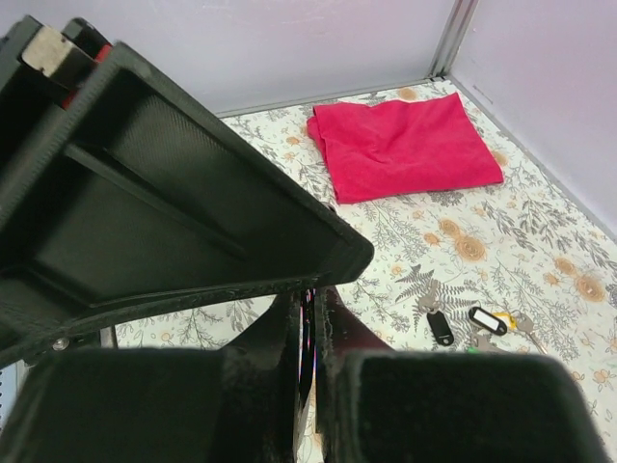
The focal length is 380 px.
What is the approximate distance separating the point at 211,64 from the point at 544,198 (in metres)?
0.596

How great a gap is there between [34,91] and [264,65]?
25.40 inches

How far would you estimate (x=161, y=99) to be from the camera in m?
0.086

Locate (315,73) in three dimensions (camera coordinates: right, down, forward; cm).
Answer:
(0.7, -31.4, 72.9)

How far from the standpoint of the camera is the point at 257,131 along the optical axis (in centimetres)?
62.8

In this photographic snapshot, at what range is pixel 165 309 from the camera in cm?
9.7

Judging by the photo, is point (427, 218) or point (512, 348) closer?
point (512, 348)

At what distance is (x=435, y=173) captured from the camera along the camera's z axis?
585 mm

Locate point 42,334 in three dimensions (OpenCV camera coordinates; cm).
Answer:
(-6.1, 2.2, 8.5)

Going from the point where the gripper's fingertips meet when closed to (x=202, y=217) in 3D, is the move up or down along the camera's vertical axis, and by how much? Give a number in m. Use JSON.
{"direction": "up", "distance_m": 0.023}

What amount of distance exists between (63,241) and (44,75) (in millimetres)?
38

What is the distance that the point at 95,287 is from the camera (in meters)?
0.095

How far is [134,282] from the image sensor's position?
0.317 ft

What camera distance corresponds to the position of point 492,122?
72.0cm

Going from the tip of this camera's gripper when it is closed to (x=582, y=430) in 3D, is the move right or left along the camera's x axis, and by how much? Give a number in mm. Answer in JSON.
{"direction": "right", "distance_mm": 23}

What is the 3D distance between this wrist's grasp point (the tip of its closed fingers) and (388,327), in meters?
0.329

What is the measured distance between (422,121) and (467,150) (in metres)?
0.094

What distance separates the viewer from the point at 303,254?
0.341 feet

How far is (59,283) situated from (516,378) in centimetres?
10.0

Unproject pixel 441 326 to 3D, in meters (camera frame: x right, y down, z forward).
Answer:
(0.156, 0.110, 0.455)

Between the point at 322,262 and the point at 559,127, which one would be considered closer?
the point at 322,262

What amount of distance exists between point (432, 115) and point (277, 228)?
0.651 meters

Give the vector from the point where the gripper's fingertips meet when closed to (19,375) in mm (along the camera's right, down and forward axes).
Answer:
(-294, 123, 227)

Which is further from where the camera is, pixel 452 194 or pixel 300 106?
pixel 300 106

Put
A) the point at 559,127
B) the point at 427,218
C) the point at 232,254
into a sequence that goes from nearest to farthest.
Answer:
the point at 232,254 < the point at 427,218 < the point at 559,127

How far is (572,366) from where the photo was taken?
0.449m

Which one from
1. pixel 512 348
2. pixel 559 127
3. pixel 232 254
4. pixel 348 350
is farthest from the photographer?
pixel 559 127
